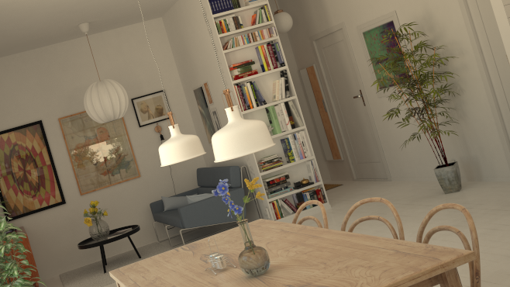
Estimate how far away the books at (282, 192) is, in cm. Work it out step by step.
Opposite edges: (267, 195), (293, 189)
Physical size ≈ 31.1 cm
Apparent size = √((293 - 267)² + (195 - 189)²) = 27 px
Focal length ≈ 690 px
Depth = focal length × physical size / apparent size = 690 × 31.1 / 27 = 794.8 cm
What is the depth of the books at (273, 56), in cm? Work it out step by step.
Opposite edges: (271, 42), (277, 67)
Physical size ≈ 29.8 cm
Apparent size = √((277 - 271)² + (67 - 42)²) = 26 px
Depth = focal length × physical size / apparent size = 690 × 29.8 / 26 = 790.8 cm
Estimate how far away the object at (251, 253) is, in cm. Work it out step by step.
Opposite edges: (246, 179), (256, 276)
Physical size ≈ 37.1 cm
Apparent size = √((256 - 246)² + (276 - 179)²) = 98 px
Depth = focal length × physical size / apparent size = 690 × 37.1 / 98 = 261.2 cm
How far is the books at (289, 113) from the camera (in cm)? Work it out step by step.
Opposite edges: (285, 102), (294, 128)
Physical size ≈ 32.1 cm
Apparent size = √((294 - 285)² + (128 - 102)²) = 28 px
Depth = focal length × physical size / apparent size = 690 × 32.1 / 28 = 791.0 cm
